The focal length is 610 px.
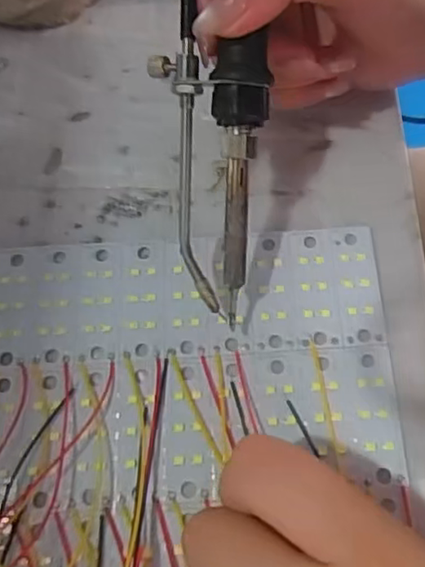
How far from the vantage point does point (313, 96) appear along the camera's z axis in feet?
0.750

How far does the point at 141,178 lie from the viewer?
24.9cm

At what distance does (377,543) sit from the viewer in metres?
0.158

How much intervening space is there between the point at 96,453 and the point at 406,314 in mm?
119

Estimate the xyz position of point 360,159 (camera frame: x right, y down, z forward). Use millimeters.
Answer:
(62, -52, 246)

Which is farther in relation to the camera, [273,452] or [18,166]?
[18,166]

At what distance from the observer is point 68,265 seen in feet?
0.779

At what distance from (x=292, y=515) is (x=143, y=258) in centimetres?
11.1

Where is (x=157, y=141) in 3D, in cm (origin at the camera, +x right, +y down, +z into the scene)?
(-2.3, -5.9, 25.0)

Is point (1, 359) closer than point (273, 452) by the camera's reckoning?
No

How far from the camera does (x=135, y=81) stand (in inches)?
10.35

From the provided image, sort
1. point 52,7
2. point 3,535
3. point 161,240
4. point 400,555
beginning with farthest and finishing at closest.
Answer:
1. point 52,7
2. point 161,240
3. point 3,535
4. point 400,555

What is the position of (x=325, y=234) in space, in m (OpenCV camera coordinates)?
(0.044, -0.019, 0.234)

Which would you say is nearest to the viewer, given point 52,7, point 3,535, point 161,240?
point 3,535

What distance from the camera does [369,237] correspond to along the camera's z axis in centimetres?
23.1

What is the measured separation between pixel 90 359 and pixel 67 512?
49 mm

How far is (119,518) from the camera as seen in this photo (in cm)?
21.1

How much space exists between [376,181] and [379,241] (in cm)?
2.8

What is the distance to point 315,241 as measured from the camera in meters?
0.233

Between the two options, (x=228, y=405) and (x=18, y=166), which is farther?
(x=18, y=166)

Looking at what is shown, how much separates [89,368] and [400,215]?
13.0 centimetres

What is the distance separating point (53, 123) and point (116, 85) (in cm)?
3.2

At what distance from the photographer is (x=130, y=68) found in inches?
10.41
